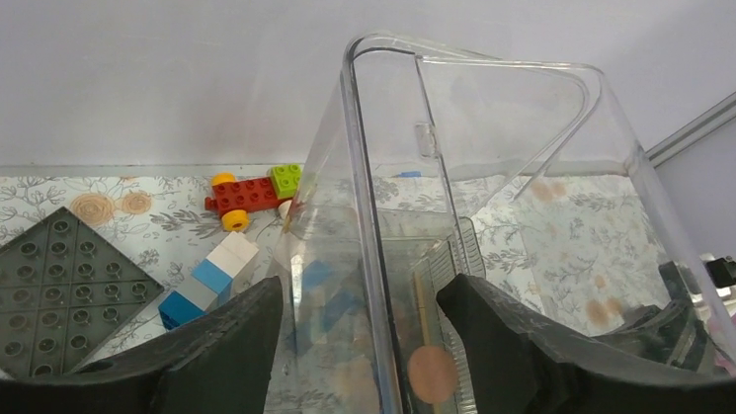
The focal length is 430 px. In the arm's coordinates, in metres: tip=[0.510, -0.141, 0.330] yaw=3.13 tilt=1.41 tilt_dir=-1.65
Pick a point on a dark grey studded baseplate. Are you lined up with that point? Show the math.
Dark grey studded baseplate: at (56, 289)
Spot straight below the gripper: (263, 403)
Offset right in the image ≈ -0.194 m
Offset up in the image ≈ 0.086 m
Image right, in the arm's axes = (cos(yaw), sin(yaw)) = (cos(3.13), sin(3.13)) = (-1.000, 0.012)
Image up, in the arm's axes = (-sin(yaw), cos(yaw)) = (-0.012, -1.000)
Move = offset right × image right + offset up × image up = -0.194 × (-1.000, 0.012) + 0.086 × (-0.012, -1.000) = (0.193, -0.088) m
Goal = tip + move = (0.510, -0.141) + (0.193, -0.088) = (0.703, -0.229) m
Length of the move = √(0.193² + (-0.088)²) = 0.212 m
Lined up (within 0.02 m)? 0.212 ≥ 0.02, so no
